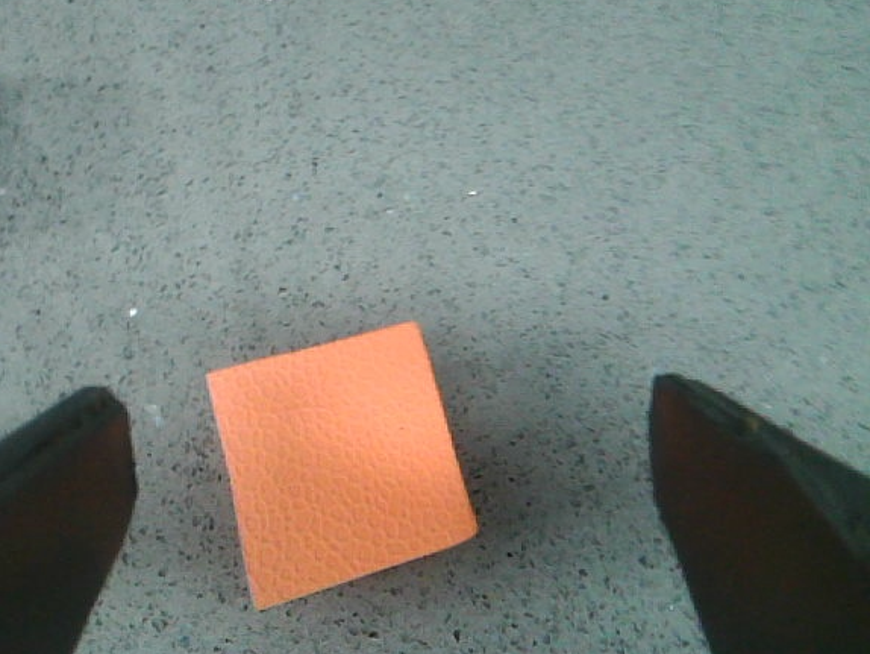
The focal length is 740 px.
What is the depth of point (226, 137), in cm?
30.0
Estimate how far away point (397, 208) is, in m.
0.295
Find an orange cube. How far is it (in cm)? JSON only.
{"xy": [344, 471], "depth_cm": 18.9}
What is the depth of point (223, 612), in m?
0.228
